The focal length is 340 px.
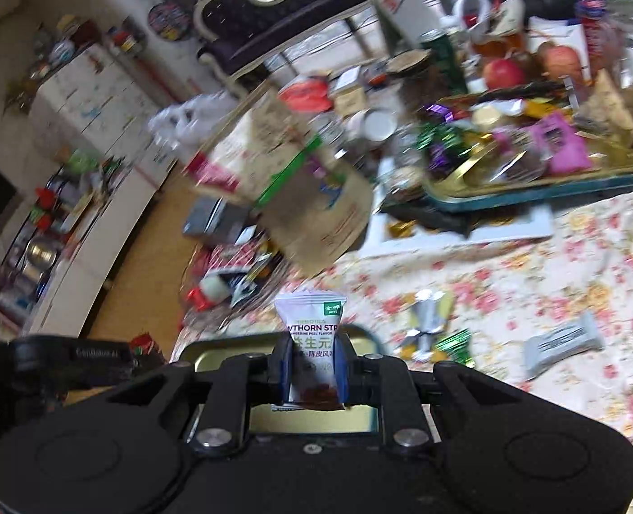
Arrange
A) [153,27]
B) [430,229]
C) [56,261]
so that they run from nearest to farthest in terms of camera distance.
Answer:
[430,229]
[56,261]
[153,27]

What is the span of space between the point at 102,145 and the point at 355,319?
7.033 ft

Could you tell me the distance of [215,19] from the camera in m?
1.94

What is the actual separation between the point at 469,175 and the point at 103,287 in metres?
1.93

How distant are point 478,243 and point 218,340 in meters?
0.34

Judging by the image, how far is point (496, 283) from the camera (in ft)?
0.98

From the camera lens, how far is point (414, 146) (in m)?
0.41

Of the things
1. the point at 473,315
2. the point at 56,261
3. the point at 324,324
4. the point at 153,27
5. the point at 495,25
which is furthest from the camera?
the point at 153,27

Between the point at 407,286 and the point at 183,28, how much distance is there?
2.50 m

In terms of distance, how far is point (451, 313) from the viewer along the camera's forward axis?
309mm

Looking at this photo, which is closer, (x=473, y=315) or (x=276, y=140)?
(x=473, y=315)

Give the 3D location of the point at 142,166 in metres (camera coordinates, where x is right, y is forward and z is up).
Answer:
(-1.164, 1.983, 0.610)

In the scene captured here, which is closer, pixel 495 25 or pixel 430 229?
pixel 430 229

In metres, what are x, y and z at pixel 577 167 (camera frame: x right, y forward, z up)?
(0.272, 0.263, 0.094)

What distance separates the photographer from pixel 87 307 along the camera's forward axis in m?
1.49

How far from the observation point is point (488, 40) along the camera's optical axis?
0.46 metres

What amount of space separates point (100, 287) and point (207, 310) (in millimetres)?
1503

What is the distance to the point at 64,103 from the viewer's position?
60.03 inches

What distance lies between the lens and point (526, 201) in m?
0.31

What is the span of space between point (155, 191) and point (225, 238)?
178.6cm

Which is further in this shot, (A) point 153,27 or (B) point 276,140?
(A) point 153,27

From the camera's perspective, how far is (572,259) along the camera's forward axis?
258 mm

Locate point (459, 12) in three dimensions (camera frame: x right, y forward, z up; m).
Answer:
(0.270, 0.468, 0.463)
